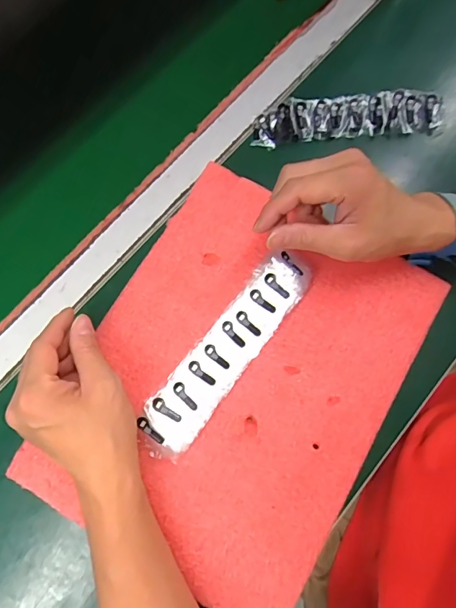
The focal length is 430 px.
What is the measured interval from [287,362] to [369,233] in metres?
0.132

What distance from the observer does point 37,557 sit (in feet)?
1.162

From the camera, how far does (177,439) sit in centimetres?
35.5

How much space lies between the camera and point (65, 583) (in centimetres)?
35.0

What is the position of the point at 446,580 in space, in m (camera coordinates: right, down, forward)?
(0.154, 0.195, 0.304)

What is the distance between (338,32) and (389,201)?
0.294 meters

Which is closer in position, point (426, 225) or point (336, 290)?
point (426, 225)

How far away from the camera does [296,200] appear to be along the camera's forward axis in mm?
334

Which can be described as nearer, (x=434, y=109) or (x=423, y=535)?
(x=423, y=535)

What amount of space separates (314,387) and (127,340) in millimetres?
176

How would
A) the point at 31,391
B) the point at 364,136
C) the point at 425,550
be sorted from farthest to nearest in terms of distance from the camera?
1. the point at 364,136
2. the point at 425,550
3. the point at 31,391

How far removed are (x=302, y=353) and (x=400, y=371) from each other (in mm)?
89

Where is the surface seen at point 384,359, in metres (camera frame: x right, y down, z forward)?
(0.141, 0.050, 0.393)

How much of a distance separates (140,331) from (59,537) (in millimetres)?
191

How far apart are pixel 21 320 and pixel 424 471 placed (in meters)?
0.406

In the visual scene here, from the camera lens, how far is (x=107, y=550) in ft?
0.989

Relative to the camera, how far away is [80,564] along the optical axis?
1.161 ft

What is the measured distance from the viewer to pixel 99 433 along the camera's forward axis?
306 mm

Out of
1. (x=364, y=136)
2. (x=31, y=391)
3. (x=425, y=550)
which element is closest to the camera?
(x=31, y=391)

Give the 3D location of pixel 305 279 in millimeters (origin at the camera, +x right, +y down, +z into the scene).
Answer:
(69, -22, 388)

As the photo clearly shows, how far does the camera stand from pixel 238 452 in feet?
1.213

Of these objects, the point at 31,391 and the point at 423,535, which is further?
the point at 423,535

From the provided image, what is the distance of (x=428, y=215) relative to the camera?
35.5 centimetres
